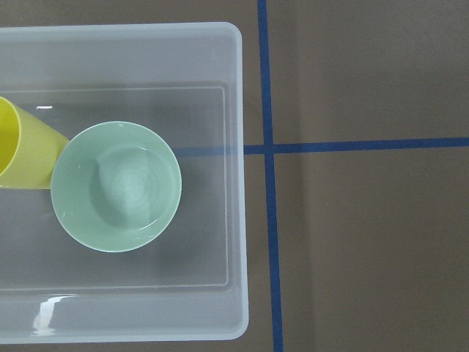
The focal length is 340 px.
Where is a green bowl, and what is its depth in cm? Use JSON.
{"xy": [116, 187], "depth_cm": 35.7}
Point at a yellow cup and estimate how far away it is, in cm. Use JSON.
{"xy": [22, 150], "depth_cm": 26.4}
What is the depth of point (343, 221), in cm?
35.5
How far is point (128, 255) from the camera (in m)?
0.352
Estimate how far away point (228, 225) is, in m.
0.354
